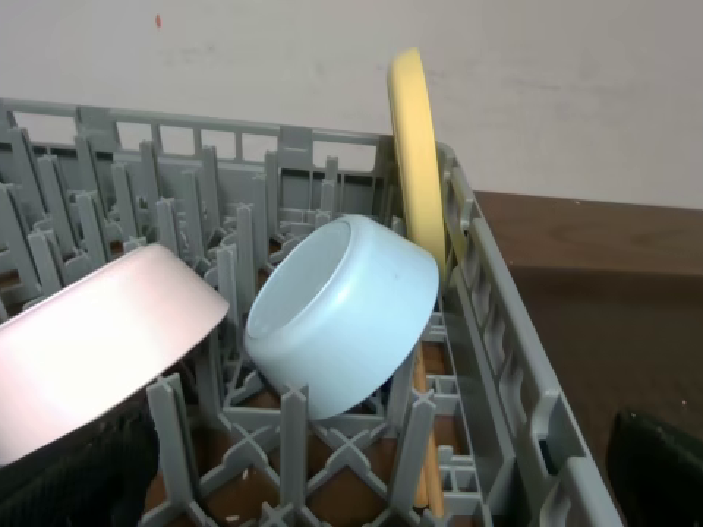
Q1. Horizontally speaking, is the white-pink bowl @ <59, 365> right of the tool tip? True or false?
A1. false

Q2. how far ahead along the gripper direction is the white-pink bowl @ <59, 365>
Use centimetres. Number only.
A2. 7.8

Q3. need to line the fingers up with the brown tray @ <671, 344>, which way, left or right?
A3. right

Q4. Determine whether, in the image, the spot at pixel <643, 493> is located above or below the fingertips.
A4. below

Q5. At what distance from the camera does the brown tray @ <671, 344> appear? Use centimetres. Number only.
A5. 38.8

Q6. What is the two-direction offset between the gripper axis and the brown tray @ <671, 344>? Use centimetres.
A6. right: 24.2; down: 15.8

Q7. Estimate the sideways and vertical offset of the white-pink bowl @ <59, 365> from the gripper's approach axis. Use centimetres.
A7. left: 12.5; down: 4.5

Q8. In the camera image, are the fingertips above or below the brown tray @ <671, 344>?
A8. below

